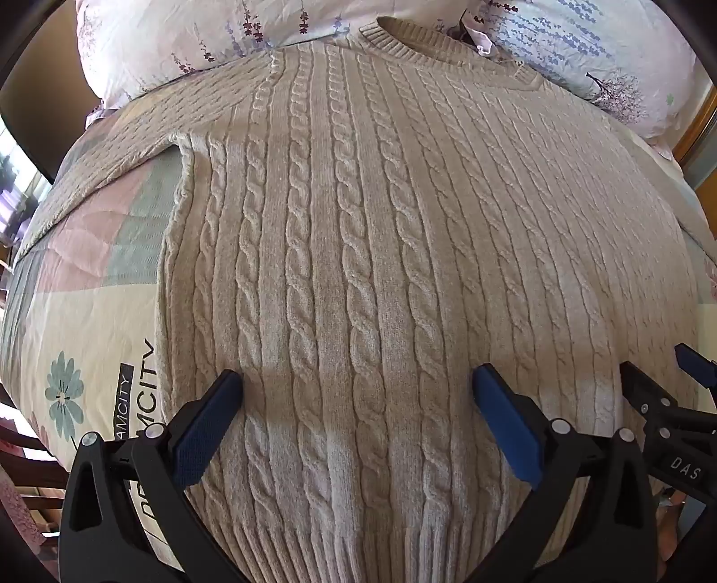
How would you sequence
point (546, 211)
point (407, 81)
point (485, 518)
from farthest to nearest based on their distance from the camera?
point (407, 81)
point (546, 211)
point (485, 518)

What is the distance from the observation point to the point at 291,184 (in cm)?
13.0

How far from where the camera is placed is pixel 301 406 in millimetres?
99

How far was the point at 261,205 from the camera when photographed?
126 mm

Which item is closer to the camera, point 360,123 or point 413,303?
point 413,303

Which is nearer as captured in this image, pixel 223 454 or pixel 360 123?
pixel 223 454

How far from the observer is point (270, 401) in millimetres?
100

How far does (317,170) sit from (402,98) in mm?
94

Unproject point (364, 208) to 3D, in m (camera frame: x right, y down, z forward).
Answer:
(0.005, -0.043, 0.125)

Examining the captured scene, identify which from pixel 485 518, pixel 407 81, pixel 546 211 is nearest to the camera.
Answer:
pixel 485 518

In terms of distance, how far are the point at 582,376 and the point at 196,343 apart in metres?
0.183

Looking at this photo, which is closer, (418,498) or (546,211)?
(418,498)

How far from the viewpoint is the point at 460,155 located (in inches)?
5.42

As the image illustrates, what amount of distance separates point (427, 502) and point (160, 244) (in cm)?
18.3

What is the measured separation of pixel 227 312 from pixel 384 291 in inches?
2.64

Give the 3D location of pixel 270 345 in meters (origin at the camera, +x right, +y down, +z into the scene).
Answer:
(-0.032, 0.018, 0.105)

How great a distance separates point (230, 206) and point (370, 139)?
86 mm

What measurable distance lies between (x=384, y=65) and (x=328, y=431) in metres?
0.266

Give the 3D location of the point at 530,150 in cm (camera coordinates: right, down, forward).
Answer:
(12.3, -10.5, 14.4)

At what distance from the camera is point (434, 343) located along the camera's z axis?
0.105m

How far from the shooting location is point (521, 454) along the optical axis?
62 mm

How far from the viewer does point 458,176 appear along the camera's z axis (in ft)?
0.434

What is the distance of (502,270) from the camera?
11.5cm
